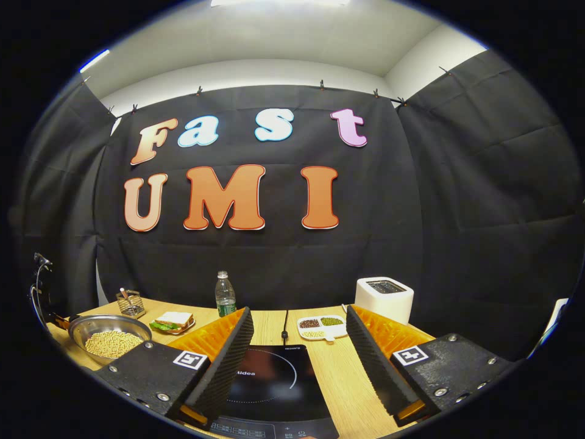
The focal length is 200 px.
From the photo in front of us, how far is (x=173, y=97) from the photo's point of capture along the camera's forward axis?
856mm

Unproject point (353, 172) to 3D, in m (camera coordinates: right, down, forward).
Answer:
(0.278, -0.245, 0.848)

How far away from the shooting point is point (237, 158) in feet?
2.637

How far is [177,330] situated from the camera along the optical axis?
1.349 feet

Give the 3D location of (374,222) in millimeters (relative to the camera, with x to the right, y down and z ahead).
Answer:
(371, 16, 832)

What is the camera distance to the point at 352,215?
2.725 feet

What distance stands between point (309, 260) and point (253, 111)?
86.8cm

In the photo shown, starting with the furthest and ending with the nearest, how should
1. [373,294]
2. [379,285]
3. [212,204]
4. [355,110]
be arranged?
[355,110], [212,204], [379,285], [373,294]

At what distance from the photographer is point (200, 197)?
2.521ft

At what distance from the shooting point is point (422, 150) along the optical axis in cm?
83.1

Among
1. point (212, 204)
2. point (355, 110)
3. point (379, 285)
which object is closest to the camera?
point (379, 285)

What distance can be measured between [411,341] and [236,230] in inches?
30.22

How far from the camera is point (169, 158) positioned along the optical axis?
78.5 centimetres

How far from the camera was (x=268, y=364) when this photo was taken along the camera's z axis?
11.52 inches

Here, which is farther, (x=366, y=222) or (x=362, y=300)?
(x=366, y=222)

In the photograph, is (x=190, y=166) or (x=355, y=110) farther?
(x=355, y=110)

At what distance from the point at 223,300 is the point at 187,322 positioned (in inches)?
6.60

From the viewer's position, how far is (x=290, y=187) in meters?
0.812

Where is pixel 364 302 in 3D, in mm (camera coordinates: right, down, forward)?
(204, 268, 483)

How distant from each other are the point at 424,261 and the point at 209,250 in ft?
3.290

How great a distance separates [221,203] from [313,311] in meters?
0.609

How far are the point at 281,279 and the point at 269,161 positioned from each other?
0.571m

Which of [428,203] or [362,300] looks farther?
[428,203]
